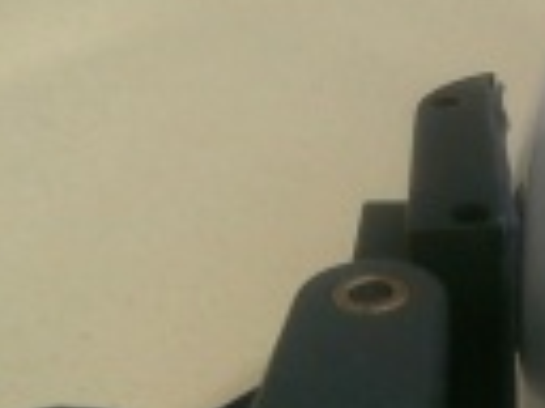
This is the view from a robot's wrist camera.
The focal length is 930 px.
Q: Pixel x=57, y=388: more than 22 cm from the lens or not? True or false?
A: False.
